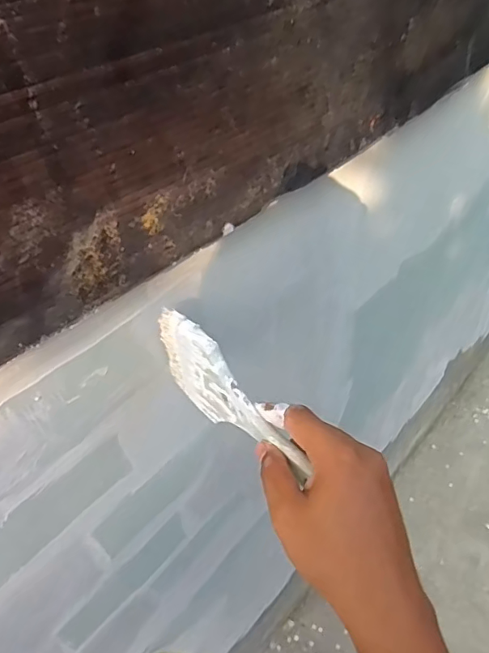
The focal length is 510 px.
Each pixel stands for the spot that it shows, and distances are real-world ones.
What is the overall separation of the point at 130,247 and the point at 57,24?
0.434 ft

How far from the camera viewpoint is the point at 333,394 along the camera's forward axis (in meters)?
0.856

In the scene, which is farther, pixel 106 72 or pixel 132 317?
pixel 132 317

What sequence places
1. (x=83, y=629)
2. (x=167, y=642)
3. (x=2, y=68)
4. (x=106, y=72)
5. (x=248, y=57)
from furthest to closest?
(x=167, y=642)
(x=83, y=629)
(x=248, y=57)
(x=106, y=72)
(x=2, y=68)

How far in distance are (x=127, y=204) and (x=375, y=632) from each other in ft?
0.942

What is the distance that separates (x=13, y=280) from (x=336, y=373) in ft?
1.974

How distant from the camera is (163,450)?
532mm

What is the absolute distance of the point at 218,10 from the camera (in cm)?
30.6

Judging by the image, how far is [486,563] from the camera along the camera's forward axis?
144.2 cm

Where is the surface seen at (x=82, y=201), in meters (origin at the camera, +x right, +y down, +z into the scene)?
(-0.095, -0.073, 0.298)

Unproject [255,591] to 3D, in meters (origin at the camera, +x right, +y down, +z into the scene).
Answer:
(0.022, 0.523, 1.010)

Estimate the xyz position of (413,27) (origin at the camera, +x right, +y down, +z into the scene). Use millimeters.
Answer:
(157, -278, 475)

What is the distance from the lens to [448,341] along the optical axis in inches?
54.11

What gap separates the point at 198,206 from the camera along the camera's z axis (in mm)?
368

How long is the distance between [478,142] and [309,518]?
0.796 metres

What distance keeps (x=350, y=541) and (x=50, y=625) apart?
1.247 feet

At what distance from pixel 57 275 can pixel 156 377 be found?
174mm

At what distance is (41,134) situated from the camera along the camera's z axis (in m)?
0.263

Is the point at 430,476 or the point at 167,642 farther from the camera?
the point at 430,476

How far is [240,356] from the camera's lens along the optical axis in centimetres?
56.6

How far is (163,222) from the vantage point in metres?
0.350

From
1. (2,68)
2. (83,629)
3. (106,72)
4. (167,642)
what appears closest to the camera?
(2,68)

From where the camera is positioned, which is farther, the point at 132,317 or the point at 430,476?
the point at 430,476
